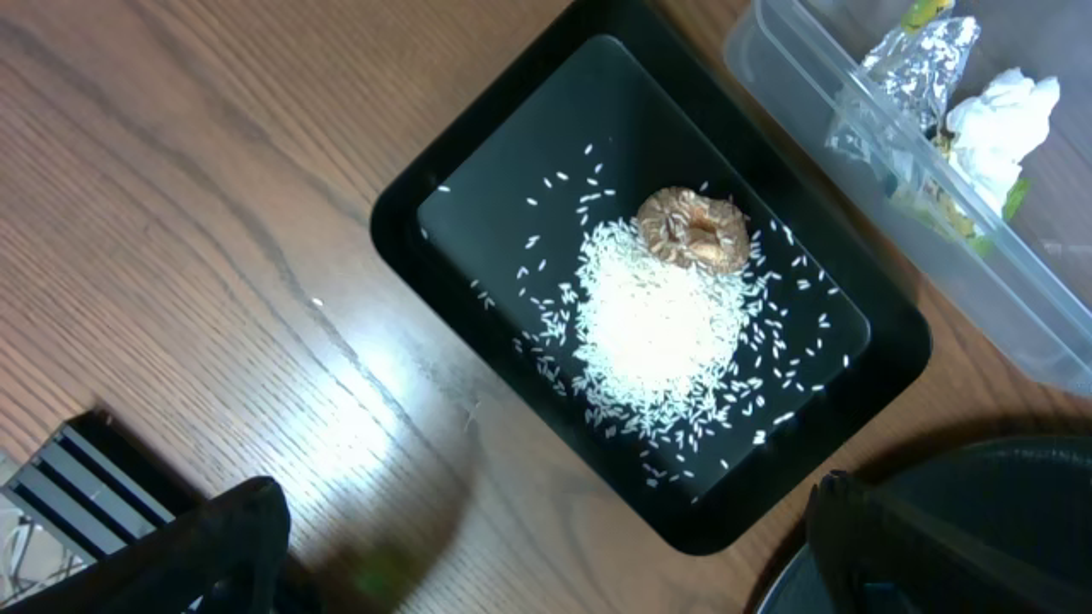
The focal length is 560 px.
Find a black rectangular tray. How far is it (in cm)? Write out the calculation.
Location: (514, 171)
Endpoints: (481, 96), (833, 453)
Size in the image = sqrt((833 - 481)**2 + (453 - 96)**2) = 501 px
Real size ~ 28.0 cm
Distance from the camera = focal length * real size / size in the image = 560 * 28.0 / 501 = 31.3 cm
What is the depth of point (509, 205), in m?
0.322
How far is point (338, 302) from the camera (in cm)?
33.1
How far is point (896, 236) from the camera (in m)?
0.325
